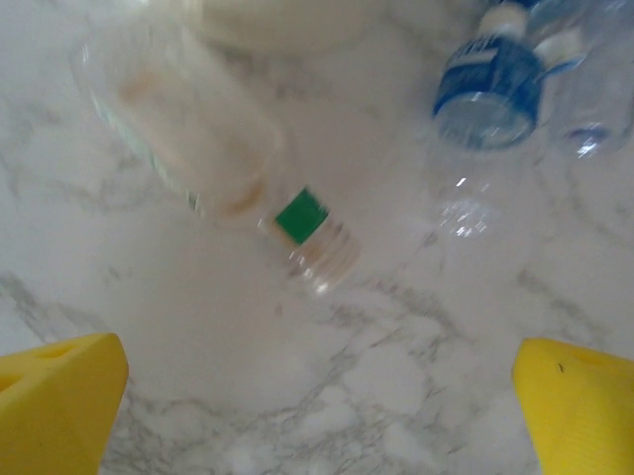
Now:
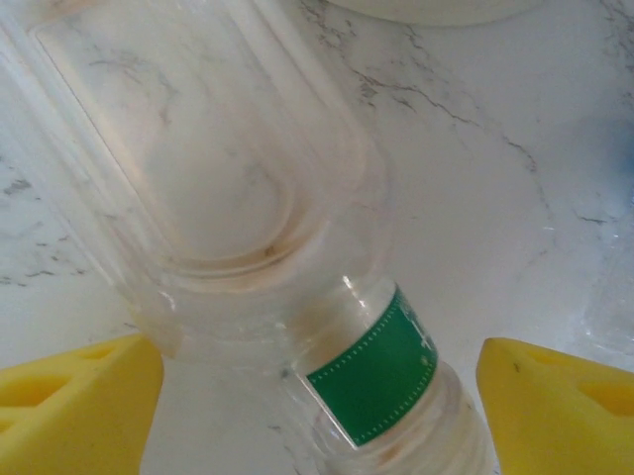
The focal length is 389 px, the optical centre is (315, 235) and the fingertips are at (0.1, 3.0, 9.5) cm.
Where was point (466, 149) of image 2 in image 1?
[338, 113]
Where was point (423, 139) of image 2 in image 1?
[313, 111]
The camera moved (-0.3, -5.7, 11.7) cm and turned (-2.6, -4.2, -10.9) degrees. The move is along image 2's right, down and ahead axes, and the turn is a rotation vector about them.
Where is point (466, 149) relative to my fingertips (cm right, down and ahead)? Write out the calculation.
Match in image 1: (338, 113)
Lens distortion: small
Corrected for the turn = (338, 113) rotated by (2.6, 4.2, 10.9) degrees = (392, 102)
Disparity in x = 392 - 466 = -74 px
Pixels from centre = 392 - 315 = 77 px
Depth = (focal length · move right - pixels from centre · move ahead) / disparity = (389 · (-0.3) - 77 · 11.7) / (-74) = (-116.7 - 900.9) / (-74) = -1017.6 / (-74) = 13.8 cm
Right of the camera = (x - centre x) · depth / focal length = (466 - 315) · 13.8 / 389 = 5.4 cm
Down from the camera = (y - centre y) · depth / focal length = (149 - 235) · 13.8 / 389 = -3.1 cm
From the fingertips = (right, down, depth) - fingertips = (5.4, -3.1, 13.8) - (0.1, 3.0, 9.5) = (5.3, -6.1, 4.3) cm
Between the fingers? no
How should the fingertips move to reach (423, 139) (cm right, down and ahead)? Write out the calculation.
Match in image 1: (313, 111)
Lens distortion: small
Corrected for the turn = (313, 111) rotated by (2.6, 4.2, 10.9) degrees = (367, 95)
Disparity in x = 367 - 423 = -56 px
Pixels from centre = 367 - 315 = 52 px
Depth = (focal length · move right - pixels from centre · move ahead) / disparity = (389 · (-0.3) - 52 · 11.7) / (-56) = (-116.7 - 608.4) / (-56) = -725.1 / (-56) = 12.9 cm
Right of the camera = (x - centre x) · depth / focal length = (423 - 315) · 12.9 / 389 = 3.6 cm
Down from the camera = (y - centre y) · depth / focal length = (139 - 235) · 12.9 / 389 = -3.2 cm
From the fingertips = (right, down, depth) - fingertips = (3.6, -3.2, 12.9) - (0.1, 3.0, 9.5) = (3.5, -6.2, 3.4) cm
Between the fingers? no
